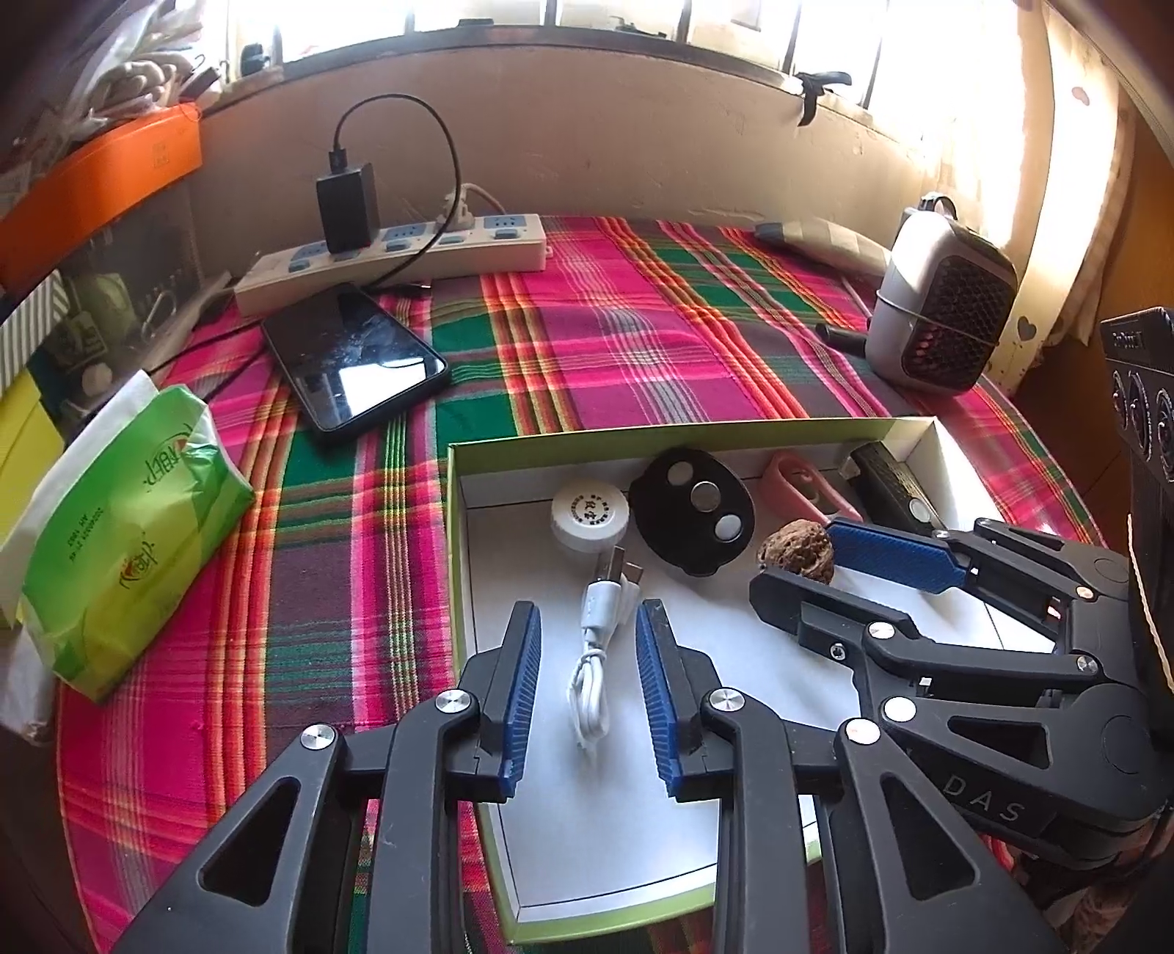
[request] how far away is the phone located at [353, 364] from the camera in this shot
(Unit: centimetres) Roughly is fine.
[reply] 21 cm.
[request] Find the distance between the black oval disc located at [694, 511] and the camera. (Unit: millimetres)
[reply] 157 mm.
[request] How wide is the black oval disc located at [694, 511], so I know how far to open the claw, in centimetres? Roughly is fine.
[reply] 5 cm.
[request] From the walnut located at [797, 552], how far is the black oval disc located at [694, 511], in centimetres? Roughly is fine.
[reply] 4 cm.
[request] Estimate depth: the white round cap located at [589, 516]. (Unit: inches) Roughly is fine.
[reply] 6 in.
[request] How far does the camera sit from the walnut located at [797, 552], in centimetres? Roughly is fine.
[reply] 14 cm.
